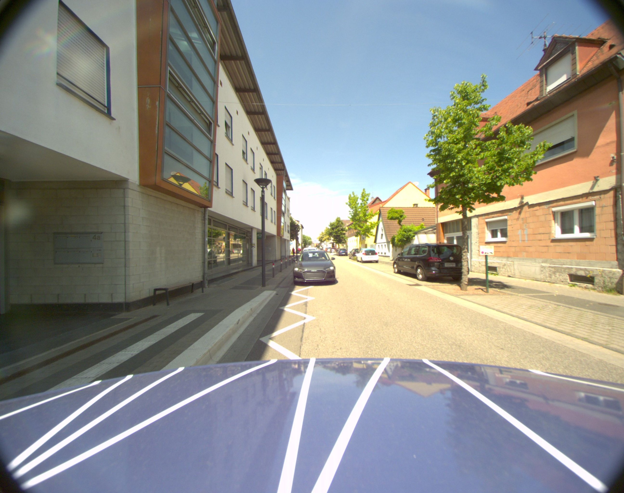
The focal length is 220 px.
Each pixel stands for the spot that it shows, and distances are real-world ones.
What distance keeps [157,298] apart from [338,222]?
40.0 meters

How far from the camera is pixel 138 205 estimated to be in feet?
17.4

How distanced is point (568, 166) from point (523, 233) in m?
2.85

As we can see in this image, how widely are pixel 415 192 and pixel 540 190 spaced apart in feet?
94.2

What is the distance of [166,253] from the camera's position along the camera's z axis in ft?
20.6

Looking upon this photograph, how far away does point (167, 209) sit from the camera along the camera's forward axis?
6359 millimetres

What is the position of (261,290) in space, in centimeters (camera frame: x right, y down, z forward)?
(-207, 165, 874)

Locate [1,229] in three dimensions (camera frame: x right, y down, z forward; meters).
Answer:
(-6.95, -0.43, 4.88)

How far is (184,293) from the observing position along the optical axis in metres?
7.11

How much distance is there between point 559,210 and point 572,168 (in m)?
1.49

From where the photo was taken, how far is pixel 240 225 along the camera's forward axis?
13677mm

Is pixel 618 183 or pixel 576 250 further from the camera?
pixel 576 250

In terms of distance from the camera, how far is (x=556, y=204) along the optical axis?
8.34m

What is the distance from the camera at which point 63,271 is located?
16.1 feet

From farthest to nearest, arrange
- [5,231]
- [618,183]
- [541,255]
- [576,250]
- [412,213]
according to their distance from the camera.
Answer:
[412,213] → [541,255] → [576,250] → [618,183] → [5,231]

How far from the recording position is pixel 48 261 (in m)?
4.92

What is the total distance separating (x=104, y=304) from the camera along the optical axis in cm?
492

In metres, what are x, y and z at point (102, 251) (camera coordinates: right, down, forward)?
(-4.73, 0.06, 4.91)

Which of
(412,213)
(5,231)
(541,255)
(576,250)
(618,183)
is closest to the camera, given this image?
(5,231)

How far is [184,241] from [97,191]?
8.57 feet

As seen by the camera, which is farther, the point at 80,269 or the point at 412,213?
the point at 412,213

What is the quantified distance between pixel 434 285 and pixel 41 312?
1183 cm

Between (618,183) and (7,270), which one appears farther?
(618,183)
